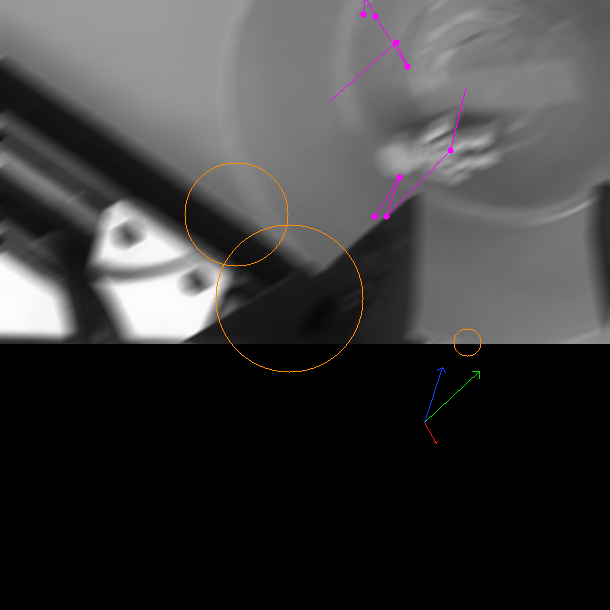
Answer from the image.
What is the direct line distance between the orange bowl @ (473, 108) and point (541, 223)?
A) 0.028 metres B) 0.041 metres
B
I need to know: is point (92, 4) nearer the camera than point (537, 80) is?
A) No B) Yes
A
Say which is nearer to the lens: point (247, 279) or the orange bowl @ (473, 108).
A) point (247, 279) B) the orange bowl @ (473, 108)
B
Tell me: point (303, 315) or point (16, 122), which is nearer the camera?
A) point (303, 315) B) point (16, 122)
A
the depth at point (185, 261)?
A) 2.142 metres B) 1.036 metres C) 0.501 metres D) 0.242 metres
D
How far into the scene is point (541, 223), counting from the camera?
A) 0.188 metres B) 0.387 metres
A
